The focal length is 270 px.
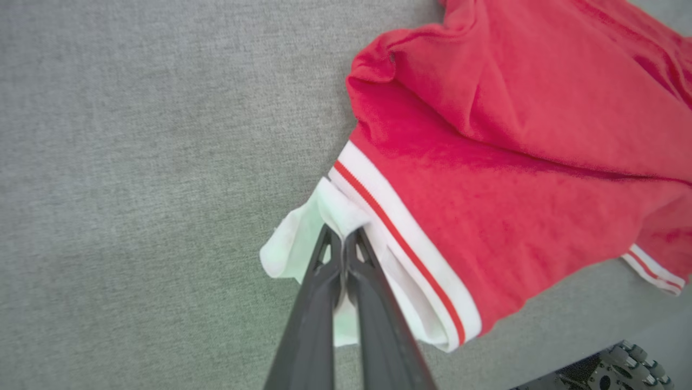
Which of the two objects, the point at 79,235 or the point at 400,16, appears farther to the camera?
the point at 400,16

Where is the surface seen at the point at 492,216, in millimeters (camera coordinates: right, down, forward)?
(82, 16, 145)

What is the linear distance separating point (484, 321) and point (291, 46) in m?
0.18

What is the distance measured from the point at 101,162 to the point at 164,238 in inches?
1.79

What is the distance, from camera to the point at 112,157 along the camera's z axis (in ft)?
0.40

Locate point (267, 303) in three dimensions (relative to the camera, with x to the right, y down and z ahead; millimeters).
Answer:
(-39, 59, 136)

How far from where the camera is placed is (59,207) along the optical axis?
116 millimetres

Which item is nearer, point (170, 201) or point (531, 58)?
point (170, 201)

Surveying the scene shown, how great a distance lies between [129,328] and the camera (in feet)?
0.40

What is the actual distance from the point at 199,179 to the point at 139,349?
87mm

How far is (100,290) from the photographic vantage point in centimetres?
11.9

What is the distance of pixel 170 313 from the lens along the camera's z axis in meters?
0.12

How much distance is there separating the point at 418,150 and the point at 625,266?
0.17 meters

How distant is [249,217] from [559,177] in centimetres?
17.8

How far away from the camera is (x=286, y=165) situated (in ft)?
0.46

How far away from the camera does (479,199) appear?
5.71 inches

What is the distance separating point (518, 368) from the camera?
0.533 ft

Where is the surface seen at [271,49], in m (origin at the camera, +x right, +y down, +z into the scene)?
(-0.038, -0.073, 0.138)

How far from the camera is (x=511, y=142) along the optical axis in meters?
0.15

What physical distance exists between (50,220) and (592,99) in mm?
304
